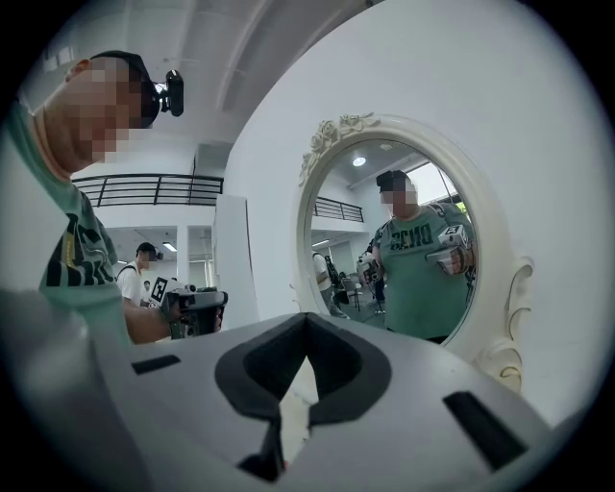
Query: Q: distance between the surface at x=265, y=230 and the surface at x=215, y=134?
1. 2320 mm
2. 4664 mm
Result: 2. 4664 mm
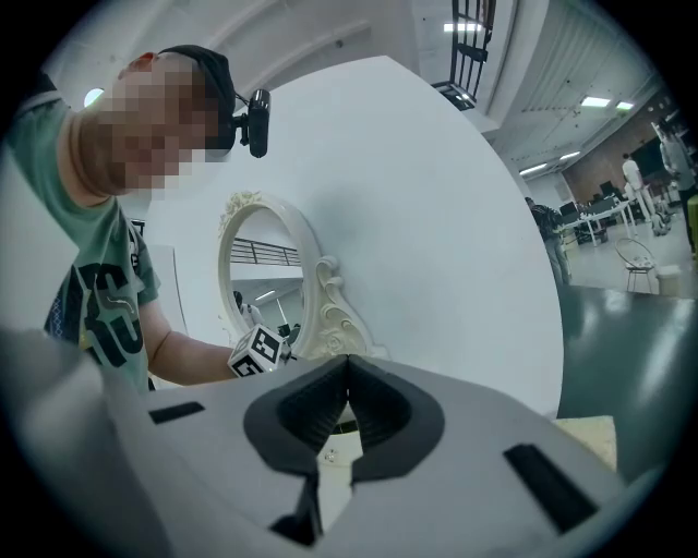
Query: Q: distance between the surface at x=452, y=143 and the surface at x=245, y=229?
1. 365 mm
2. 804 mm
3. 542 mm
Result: 2. 804 mm
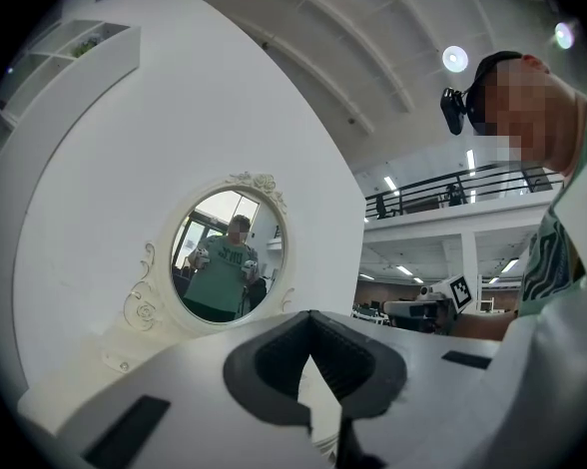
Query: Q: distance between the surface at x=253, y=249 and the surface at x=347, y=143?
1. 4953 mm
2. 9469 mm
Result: 1. 4953 mm
